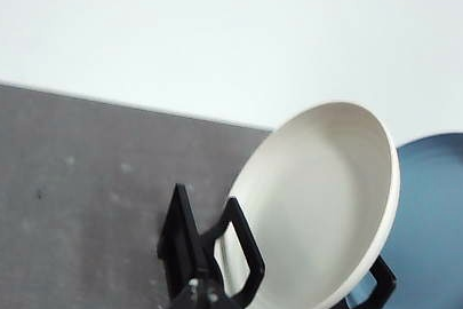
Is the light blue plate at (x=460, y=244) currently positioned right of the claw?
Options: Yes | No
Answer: Yes
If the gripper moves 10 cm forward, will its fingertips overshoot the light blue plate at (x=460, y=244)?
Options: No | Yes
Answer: No
